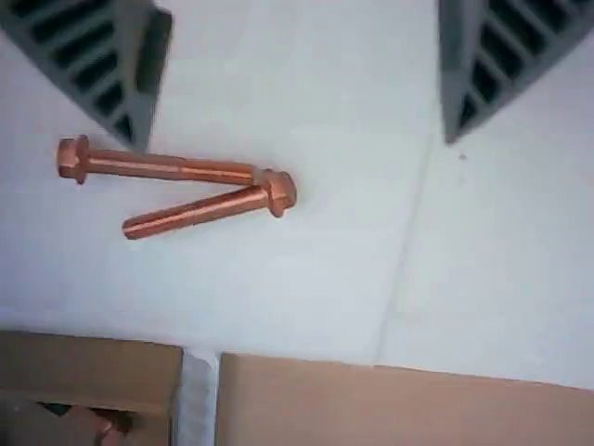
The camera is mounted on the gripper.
### does the spot at <1, 77> sit closer to the lens than the spot at <304, 415> does
True or false?
True.

### what is distance of the spot at <355, 404> to the camera
(Unit: millimetres)
240

### Calculate the distance from the spot at <445, 420> to the spot at <355, 404>. (Unit: millimetres)
50

### Need depth of the spot at <461, 396> from the camera. (Unit: millimetres)
238

### Estimate the distance between the camera and the spot at <442, 401>. (Unit: millimetres)
238

### From the camera, how far is the spot at <445, 420>? (Unit: millimetres)
235

### I want to know how far the spot at <461, 396> is from the spot at <1, 77>. (Unit: millimetres)
293

### Camera distance of the spot at <386, 408>? (Unit: millimetres)
238

